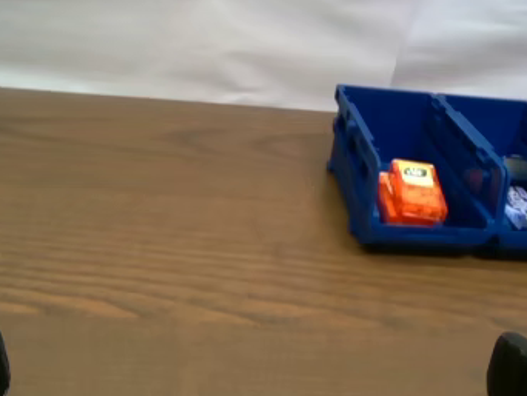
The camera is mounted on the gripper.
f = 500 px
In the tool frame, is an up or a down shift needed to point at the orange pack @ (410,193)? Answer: Down.
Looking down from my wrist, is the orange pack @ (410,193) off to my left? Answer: No.
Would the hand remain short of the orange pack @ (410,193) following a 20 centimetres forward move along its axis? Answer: Yes.
